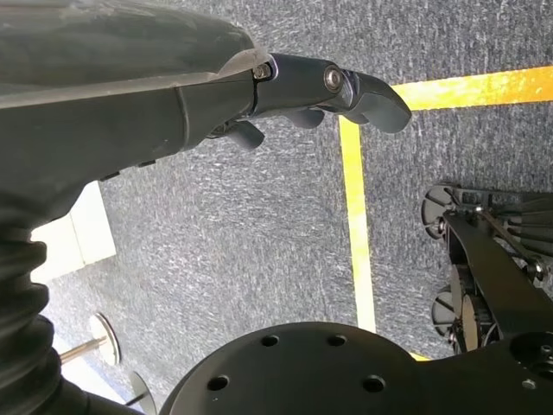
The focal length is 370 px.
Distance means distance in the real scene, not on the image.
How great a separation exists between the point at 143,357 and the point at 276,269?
3.911 ft

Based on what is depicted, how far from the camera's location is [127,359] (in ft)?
6.563

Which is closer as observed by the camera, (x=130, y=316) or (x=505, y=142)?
(x=505, y=142)

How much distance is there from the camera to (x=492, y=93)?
508mm

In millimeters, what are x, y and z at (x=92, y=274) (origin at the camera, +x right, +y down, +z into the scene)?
(-974, 358, 2045)

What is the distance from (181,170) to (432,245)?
2.653ft

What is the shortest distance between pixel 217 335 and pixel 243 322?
7.01 inches

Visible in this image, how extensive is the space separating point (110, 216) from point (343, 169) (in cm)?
127.2

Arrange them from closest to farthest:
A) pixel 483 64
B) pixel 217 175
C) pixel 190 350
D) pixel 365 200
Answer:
pixel 483 64 → pixel 365 200 → pixel 217 175 → pixel 190 350

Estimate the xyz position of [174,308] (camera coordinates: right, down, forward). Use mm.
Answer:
(-385, 385, 1447)

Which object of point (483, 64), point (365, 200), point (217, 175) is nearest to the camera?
point (483, 64)

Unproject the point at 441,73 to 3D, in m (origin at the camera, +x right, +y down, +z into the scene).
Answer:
(0.251, -0.204, 0.550)

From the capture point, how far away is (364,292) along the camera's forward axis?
0.769 meters

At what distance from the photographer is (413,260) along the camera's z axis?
2.166ft

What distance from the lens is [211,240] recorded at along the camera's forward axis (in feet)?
3.782

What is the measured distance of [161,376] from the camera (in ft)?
5.669

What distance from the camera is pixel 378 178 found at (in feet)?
2.207

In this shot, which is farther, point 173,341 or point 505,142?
point 173,341

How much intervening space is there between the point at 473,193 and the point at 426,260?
154mm

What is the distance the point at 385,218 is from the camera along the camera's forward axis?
26.78 inches

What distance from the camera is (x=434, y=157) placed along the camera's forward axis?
23.23 inches

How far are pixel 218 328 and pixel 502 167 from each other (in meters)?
1.013

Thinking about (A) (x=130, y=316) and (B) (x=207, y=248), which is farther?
(A) (x=130, y=316)
